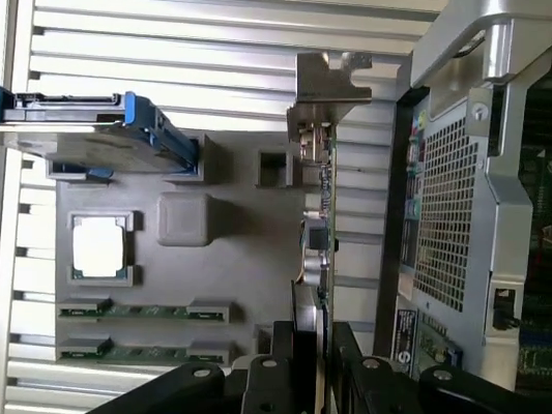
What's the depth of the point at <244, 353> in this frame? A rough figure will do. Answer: Roughly 349 mm.
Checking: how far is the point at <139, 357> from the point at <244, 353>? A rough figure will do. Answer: About 90 mm, straight-line.
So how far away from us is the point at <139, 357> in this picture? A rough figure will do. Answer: I'd say 340 mm.
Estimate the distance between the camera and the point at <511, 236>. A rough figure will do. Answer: The camera is 187 mm from the point at <511, 236>.
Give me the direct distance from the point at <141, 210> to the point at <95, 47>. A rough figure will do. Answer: They're about 155 mm apart.
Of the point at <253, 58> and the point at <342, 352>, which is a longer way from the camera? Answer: The farther one is the point at <253, 58>.
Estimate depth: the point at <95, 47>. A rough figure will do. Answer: 374 mm or so.
